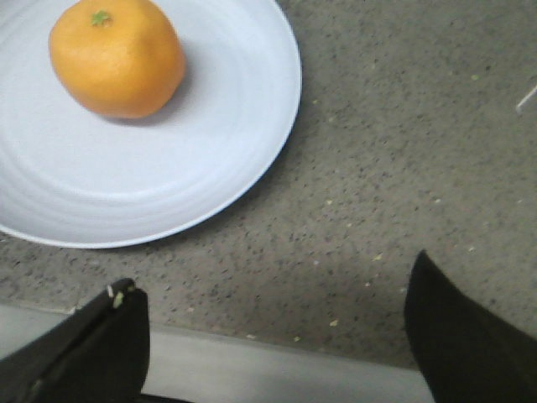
With the camera's leftward direction counted as positive, is the sideways correction the gripper needs to line up with the orange near [118, 56] negative or positive?
a. positive
b. negative
a
If the gripper sweeps from the far right of the camera view to the far left, does it pass the orange near [118, 56] after or before passing its current position?
a. after
b. before
a
If this photo were cropped to just its right half, would most of the plate near [90, 180] survive the crop?
a. yes
b. no
b
